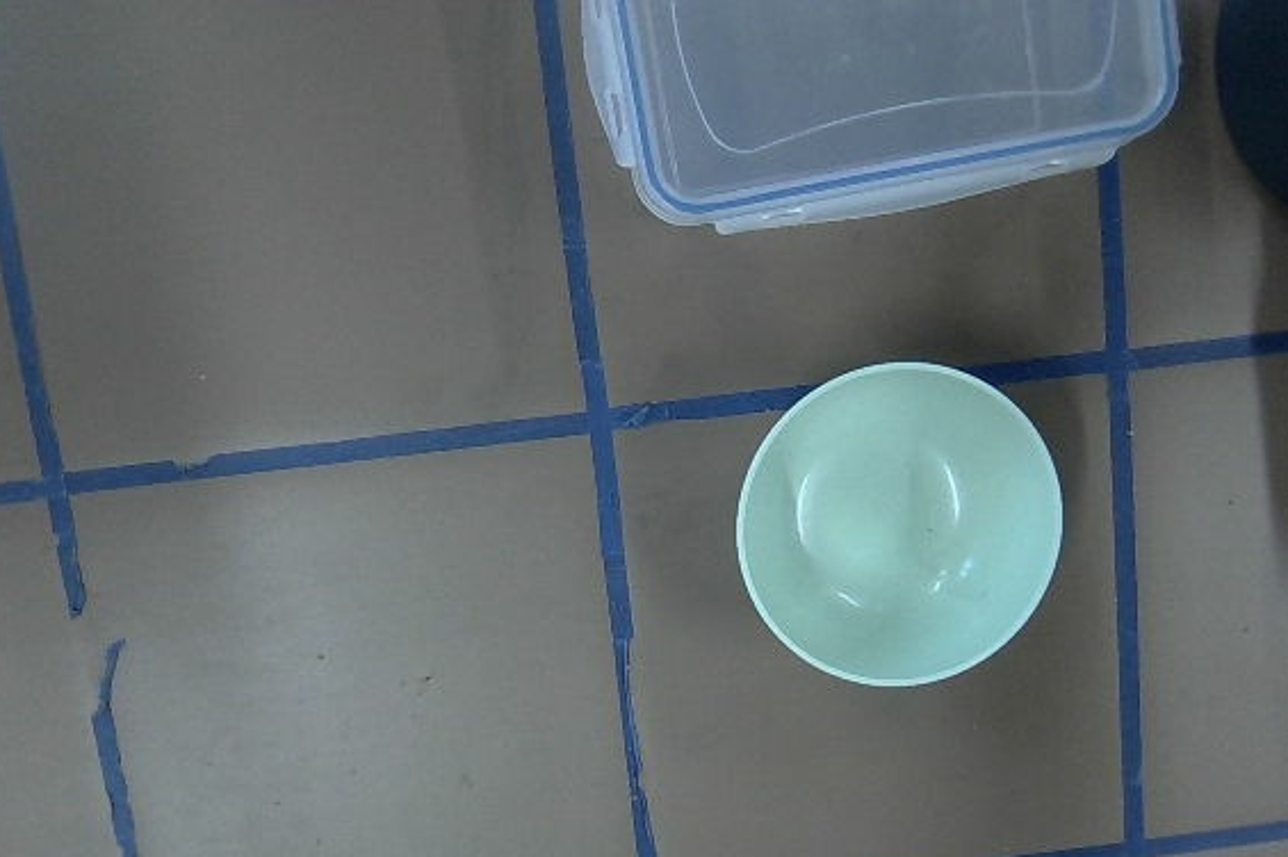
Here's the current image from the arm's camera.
The span of the green bowl from edge to edge is thirteen centimetres.
The z-distance from the camera to the green bowl is forty-nine centimetres.
